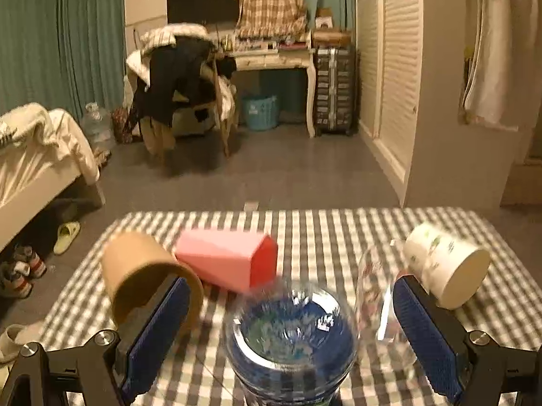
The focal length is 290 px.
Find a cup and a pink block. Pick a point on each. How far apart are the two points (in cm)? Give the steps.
Cup: pixel (450, 267), depth ≈ 23.5 cm
Pink block: pixel (239, 261), depth ≈ 25.5 cm
Difference across the image ≈ 19.3 cm
Depth difference = 25.5 - 23.5 = 2.0 cm
Straight-line distance = √(difference across the image² + depth difference²) = √(19.3² + 2.0²) = 19.4 cm
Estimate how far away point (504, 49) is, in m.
0.873
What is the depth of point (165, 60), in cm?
133.3
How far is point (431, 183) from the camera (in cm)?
128.9
